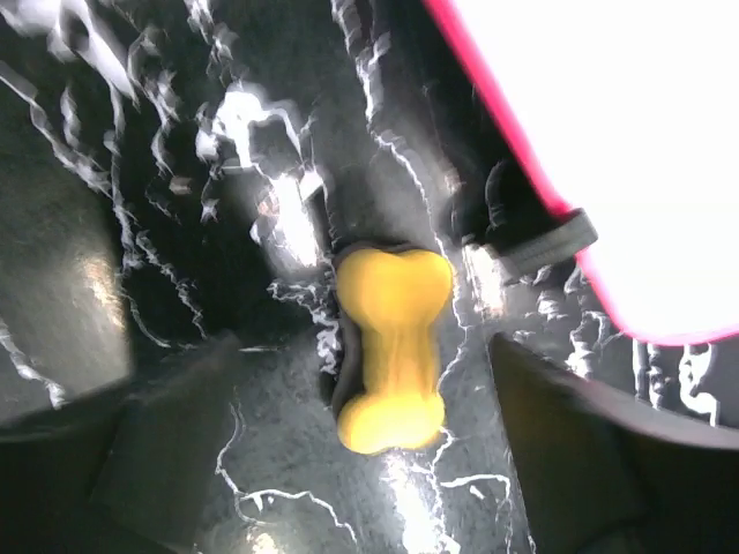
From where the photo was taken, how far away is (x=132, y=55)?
0.124 m

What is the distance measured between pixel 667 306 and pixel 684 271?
0.047 feet

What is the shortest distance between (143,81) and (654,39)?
146 millimetres

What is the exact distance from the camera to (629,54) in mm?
129

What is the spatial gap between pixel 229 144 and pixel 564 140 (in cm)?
10.3

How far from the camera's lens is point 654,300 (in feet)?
0.547

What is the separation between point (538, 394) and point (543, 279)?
0.336 ft

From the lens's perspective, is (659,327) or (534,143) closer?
(534,143)

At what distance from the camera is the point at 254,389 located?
0.531 ft

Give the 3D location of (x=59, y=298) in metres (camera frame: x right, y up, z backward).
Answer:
(-0.094, -0.005, -0.134)

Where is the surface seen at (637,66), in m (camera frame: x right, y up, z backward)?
(0.078, 0.063, -0.131)

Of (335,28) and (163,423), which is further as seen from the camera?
(335,28)

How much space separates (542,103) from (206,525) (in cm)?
18.8

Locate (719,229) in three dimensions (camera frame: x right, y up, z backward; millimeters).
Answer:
(122, 18, -156)

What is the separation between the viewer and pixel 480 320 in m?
0.186

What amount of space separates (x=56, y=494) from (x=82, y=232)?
0.302ft

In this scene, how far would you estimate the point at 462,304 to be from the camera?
0.595 ft

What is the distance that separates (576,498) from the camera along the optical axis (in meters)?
0.080

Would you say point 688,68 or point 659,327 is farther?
point 659,327

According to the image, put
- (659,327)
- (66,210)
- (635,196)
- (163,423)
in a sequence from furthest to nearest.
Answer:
1. (659,327)
2. (635,196)
3. (66,210)
4. (163,423)

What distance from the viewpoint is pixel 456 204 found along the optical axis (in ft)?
0.552

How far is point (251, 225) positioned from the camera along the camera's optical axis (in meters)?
0.147

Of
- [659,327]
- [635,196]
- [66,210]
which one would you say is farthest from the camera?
[659,327]
